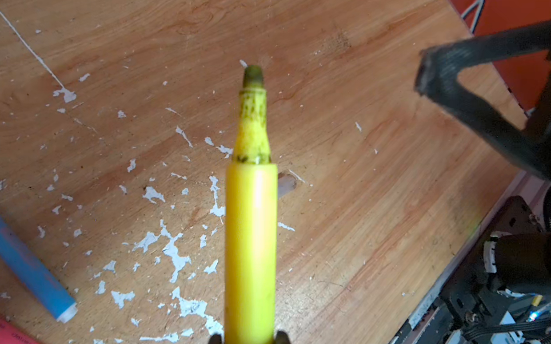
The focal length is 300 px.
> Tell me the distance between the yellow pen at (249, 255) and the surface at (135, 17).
about 0.287 meters
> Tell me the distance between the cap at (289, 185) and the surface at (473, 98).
about 0.190 meters
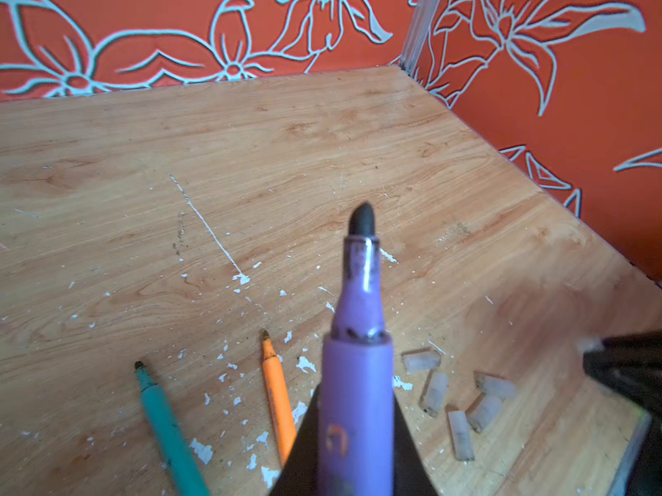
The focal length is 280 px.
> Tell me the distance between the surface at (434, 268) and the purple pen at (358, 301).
about 0.330 meters
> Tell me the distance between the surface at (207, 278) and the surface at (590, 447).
about 0.419 meters
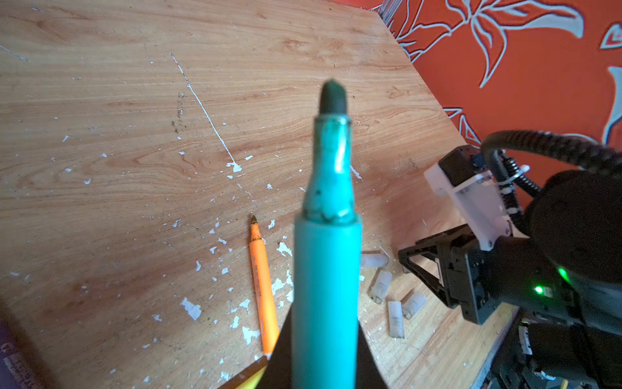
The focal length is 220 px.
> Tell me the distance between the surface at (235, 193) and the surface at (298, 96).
about 0.189 meters
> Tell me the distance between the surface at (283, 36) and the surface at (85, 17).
about 0.269 meters
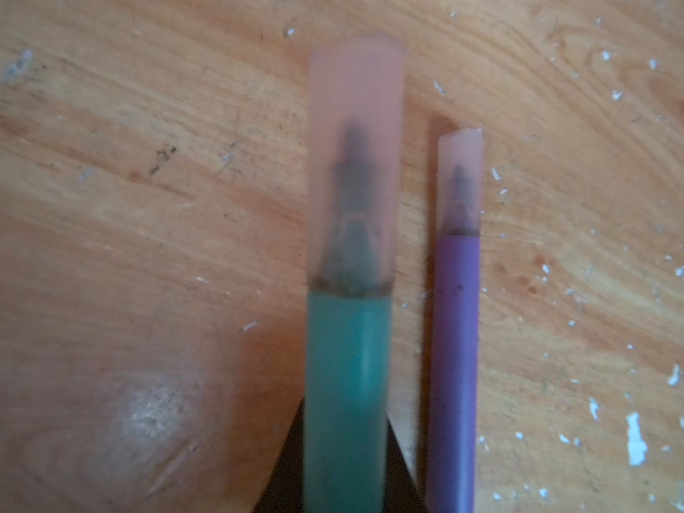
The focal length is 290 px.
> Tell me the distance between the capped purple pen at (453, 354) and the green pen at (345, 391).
about 0.065 meters
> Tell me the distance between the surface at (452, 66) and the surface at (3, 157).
about 0.159 meters
